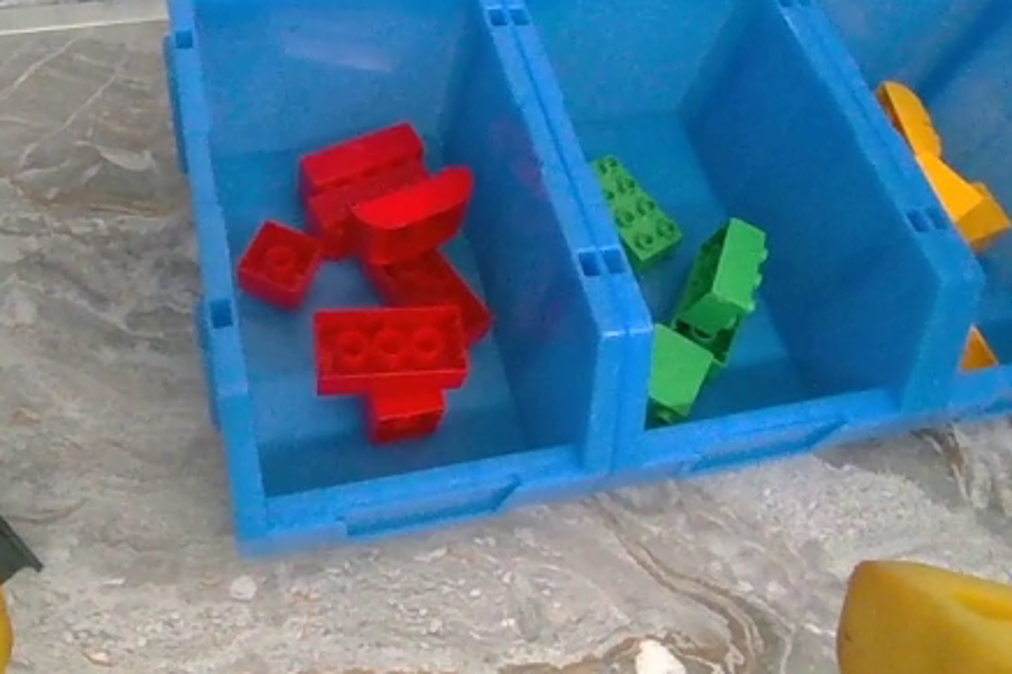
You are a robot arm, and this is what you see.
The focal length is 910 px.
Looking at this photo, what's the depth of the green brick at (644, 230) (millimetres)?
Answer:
Approx. 481 mm.
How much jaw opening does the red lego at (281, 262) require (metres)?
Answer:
Approx. 0.04 m.
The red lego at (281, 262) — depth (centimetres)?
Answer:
Approx. 45 cm.
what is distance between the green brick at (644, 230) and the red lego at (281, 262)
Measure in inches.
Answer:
Approx. 8 in.
